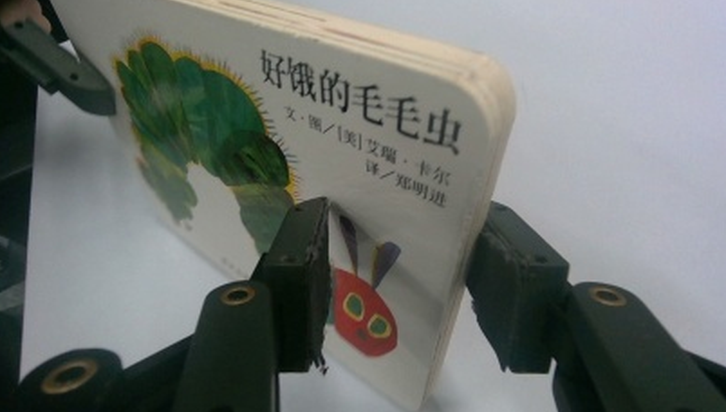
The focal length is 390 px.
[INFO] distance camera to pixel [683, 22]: 238 mm
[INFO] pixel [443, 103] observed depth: 64 mm
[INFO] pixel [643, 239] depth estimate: 167 mm
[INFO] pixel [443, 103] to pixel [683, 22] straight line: 270 mm
